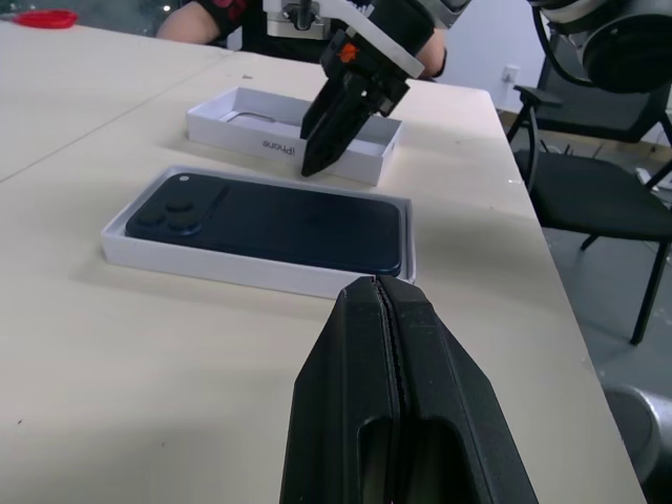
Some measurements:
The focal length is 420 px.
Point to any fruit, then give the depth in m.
I can't tell, because I don't see any fruit.
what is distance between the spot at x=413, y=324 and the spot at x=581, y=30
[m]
About 0.319 meters, straight-line.
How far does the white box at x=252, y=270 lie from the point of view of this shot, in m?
0.218 meters from the camera.
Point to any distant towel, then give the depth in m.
I'd need a view that shows the distant towel, and this one doesn't.
